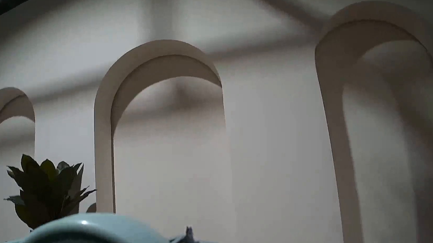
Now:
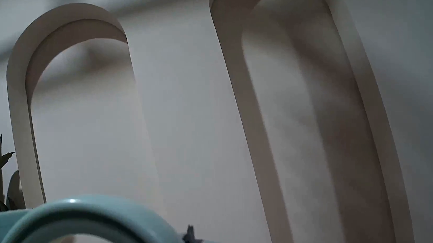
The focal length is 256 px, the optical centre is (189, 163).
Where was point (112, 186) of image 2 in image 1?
hidden
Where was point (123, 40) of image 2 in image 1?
[215, 83]
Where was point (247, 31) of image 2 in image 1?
[349, 86]
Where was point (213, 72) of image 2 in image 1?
[312, 133]
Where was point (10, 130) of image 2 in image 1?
[92, 161]
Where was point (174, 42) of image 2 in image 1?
[271, 94]
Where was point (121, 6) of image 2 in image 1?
[218, 49]
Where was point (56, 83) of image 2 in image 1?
[141, 117]
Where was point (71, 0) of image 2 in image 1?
[166, 36]
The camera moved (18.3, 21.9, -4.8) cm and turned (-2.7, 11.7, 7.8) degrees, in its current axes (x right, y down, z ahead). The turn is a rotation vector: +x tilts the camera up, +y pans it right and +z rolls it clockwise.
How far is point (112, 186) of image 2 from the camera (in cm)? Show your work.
Match in image 1: hidden, so can't triangulate
Estimated depth ≈ 154.3 cm
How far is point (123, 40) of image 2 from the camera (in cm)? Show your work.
Match in image 1: (215, 83)
Lens distortion: too large to triangulate
Estimated depth ≈ 159.4 cm
